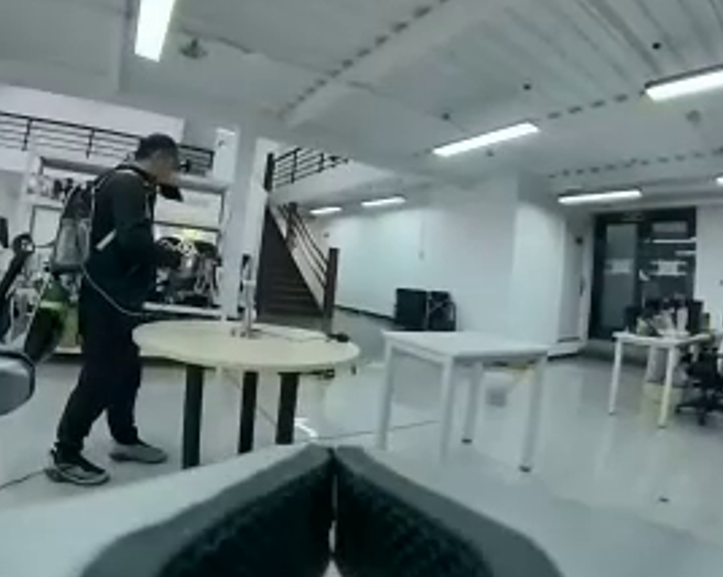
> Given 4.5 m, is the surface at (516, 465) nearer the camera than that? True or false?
true
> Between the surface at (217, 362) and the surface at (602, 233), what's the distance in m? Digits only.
5.92
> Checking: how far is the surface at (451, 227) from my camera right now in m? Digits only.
5.64
